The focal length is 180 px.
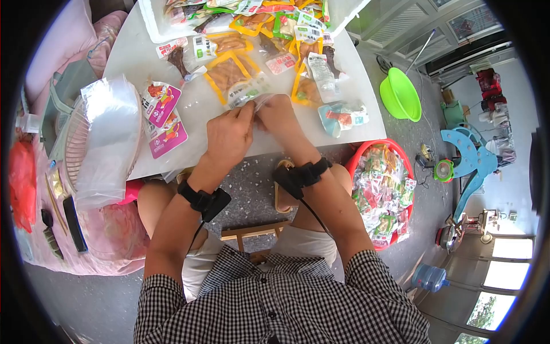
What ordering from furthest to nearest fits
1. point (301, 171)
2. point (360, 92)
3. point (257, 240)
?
point (257, 240)
point (360, 92)
point (301, 171)

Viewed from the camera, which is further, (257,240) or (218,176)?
(257,240)

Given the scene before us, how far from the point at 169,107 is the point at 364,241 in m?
0.448

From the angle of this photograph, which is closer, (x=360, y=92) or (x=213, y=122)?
(x=213, y=122)

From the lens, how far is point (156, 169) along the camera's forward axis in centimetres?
27.6

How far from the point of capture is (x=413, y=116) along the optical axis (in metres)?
1.069

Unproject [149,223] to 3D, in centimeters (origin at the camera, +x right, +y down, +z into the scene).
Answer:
(-26.2, 10.5, 28.1)

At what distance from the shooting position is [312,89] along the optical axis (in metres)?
0.369

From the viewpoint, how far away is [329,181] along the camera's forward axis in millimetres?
285

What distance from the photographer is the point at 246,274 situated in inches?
14.84

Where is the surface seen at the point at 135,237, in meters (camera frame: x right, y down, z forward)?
(-0.435, 0.201, 0.380)

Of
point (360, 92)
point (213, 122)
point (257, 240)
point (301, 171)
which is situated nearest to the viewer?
point (213, 122)

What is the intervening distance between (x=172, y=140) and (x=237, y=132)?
138 millimetres

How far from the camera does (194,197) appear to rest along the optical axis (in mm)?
264

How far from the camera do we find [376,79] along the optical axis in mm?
1148

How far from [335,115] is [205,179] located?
0.315 m

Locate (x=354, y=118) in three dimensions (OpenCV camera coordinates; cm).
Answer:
(20.5, -14.0, 41.0)

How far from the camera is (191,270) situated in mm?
313

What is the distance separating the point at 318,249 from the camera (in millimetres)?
389

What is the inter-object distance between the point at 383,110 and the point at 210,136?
4.386 feet

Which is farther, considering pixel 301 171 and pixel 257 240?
pixel 257 240

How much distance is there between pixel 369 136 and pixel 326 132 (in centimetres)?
15.8

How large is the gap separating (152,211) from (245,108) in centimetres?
26.7
